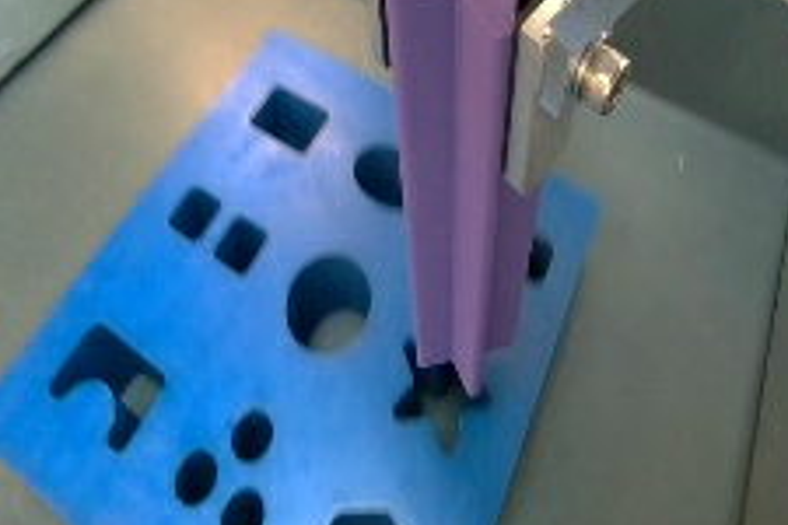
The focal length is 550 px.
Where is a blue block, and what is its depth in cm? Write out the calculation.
Pixel: (208, 404)
Edges: (92, 262), (506, 483)
Span in pixels = sqrt((506 - 92)^2 + (483 - 262)^2) = 469 px
True span ≈ 22.8 cm
Depth = focal length * true span / span in pixels = 550 * 22.8 / 469 = 26.7 cm
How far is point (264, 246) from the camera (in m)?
0.292
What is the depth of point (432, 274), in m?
0.182
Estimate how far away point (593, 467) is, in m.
0.290
